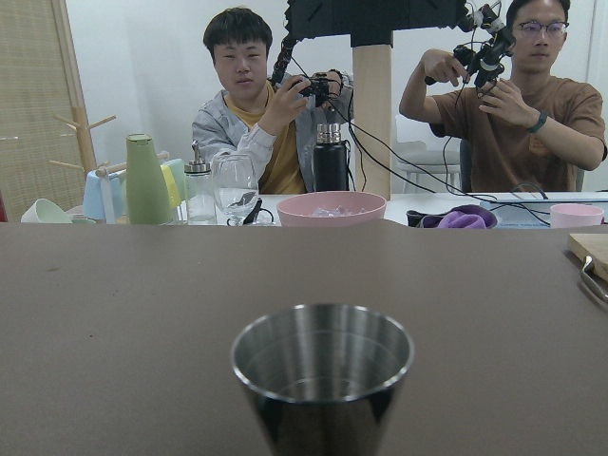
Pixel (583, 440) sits 8.9 inches from the camera.
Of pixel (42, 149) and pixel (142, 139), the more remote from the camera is pixel (42, 149).
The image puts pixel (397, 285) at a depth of 16.7 inches.
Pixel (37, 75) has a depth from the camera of 66.2 inches.
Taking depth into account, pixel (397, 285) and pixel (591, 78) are 89.7 inches apart.
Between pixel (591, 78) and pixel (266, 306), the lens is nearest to pixel (266, 306).
